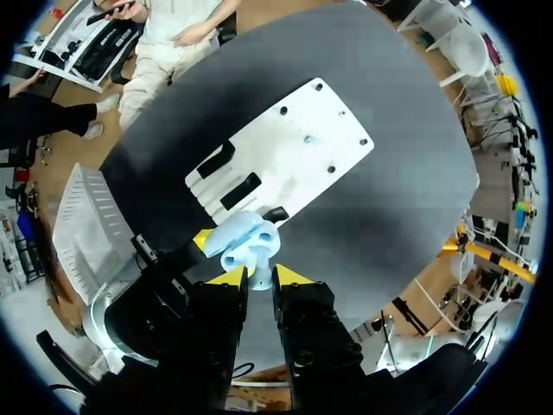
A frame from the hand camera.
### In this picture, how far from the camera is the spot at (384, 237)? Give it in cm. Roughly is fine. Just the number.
29

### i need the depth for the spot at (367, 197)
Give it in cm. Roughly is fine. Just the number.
29

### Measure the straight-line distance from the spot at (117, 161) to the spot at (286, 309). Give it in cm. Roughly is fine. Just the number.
42

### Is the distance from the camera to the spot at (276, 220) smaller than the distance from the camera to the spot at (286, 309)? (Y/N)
N

